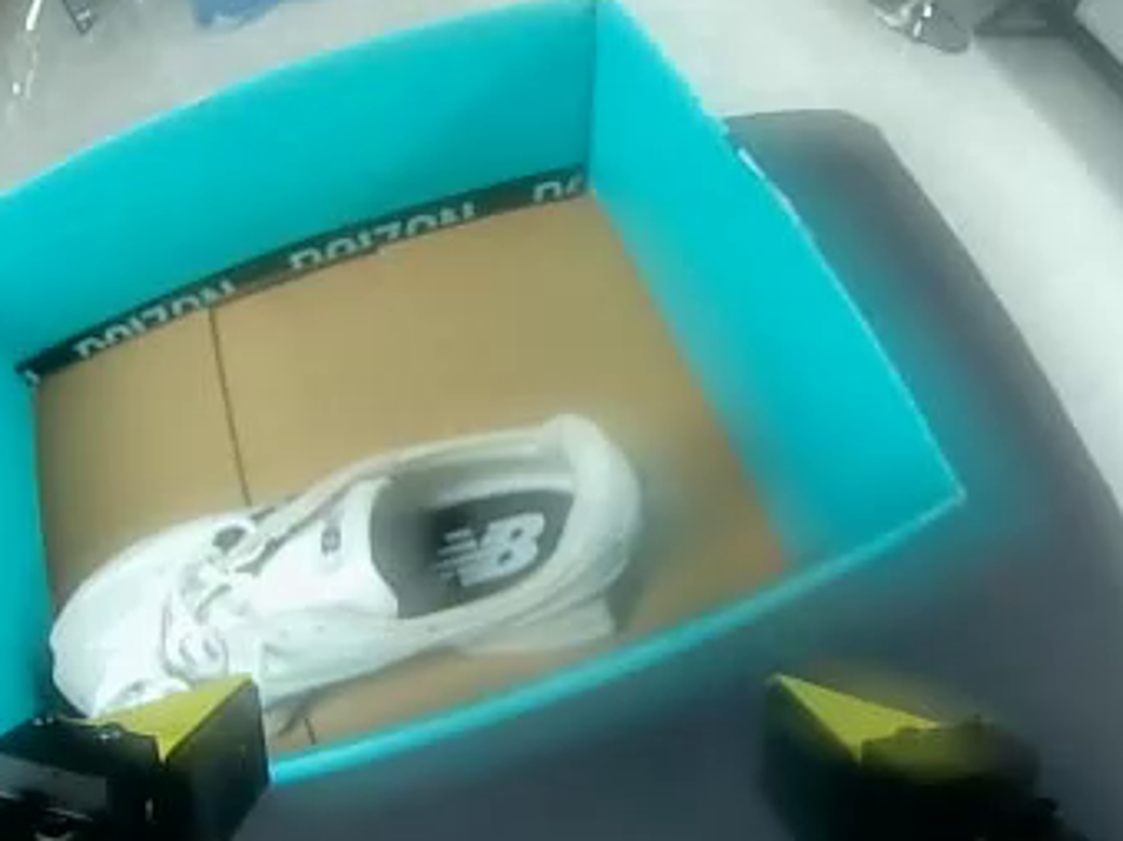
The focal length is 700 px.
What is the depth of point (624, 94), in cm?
32.5
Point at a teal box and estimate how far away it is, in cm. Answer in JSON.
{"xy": [385, 127], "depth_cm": 33.3}
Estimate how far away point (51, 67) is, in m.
1.761
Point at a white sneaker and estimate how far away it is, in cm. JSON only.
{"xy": [481, 544], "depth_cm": 29.4}
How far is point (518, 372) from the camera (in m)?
0.384
